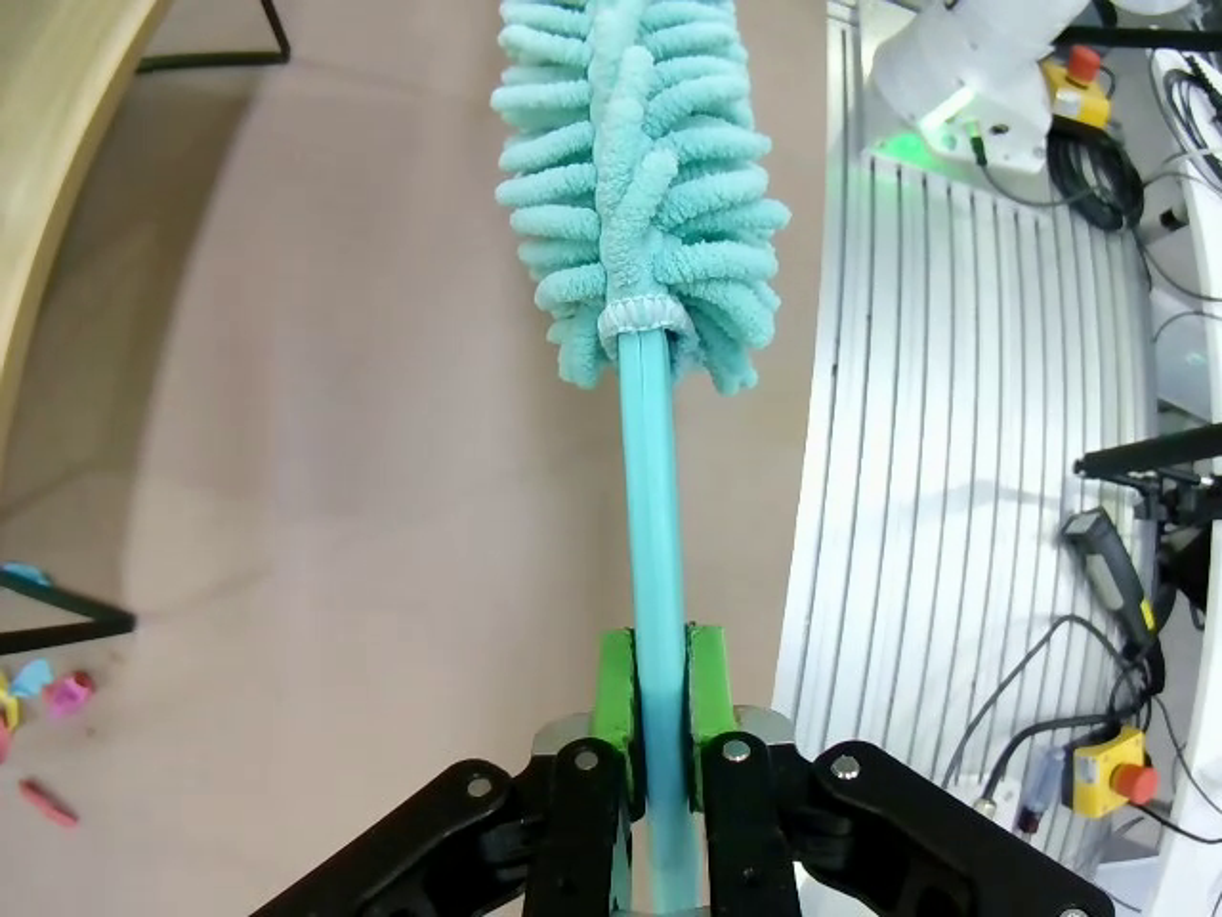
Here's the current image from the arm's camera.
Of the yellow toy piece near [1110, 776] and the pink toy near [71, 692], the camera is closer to the pink toy.
